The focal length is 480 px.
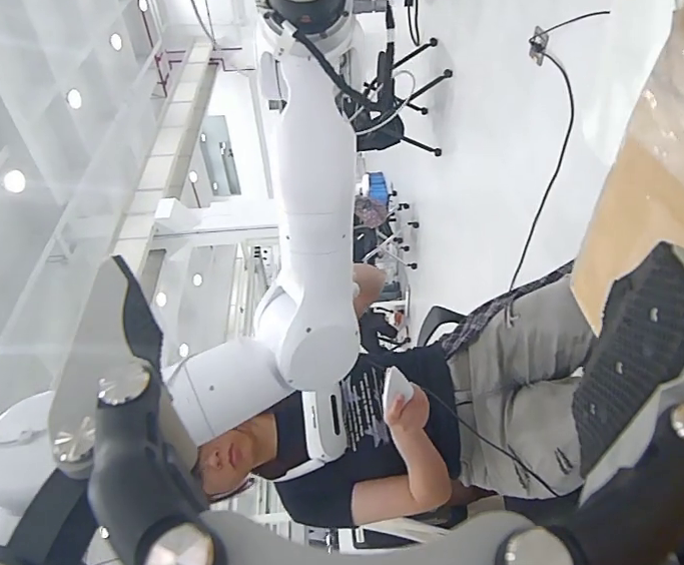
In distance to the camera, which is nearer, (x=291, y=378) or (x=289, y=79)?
(x=289, y=79)

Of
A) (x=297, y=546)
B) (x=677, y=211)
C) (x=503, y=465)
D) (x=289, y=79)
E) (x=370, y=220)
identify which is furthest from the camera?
(x=370, y=220)

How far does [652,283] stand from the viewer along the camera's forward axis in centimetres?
8.5

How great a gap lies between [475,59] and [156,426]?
2.679 meters

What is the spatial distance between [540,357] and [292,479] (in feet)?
1.745

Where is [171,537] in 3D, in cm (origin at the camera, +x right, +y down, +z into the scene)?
(-2.1, 3.2, 6.3)

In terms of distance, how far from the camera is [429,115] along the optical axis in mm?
3298

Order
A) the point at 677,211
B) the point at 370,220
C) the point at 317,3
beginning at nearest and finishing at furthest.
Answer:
the point at 677,211
the point at 317,3
the point at 370,220

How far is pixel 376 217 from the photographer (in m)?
3.909

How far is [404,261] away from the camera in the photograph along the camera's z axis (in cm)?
406.9

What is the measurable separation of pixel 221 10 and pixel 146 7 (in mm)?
1093

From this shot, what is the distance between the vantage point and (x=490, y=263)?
2.442 m

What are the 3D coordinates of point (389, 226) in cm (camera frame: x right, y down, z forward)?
(36.9, -46.4, 401.3)

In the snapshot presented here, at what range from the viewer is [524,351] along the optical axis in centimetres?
88.6

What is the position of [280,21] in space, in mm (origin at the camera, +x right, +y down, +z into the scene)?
(-50, -199, 351)

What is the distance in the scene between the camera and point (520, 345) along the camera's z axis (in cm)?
89.2

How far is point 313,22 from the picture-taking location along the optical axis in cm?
34.3

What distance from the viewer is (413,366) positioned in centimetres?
103.7

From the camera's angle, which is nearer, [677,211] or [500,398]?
[677,211]

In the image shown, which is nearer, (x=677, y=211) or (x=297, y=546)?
(x=297, y=546)

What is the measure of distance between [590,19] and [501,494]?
1390 mm

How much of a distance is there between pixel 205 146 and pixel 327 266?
20.281 ft

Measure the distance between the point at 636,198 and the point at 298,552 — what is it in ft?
0.573
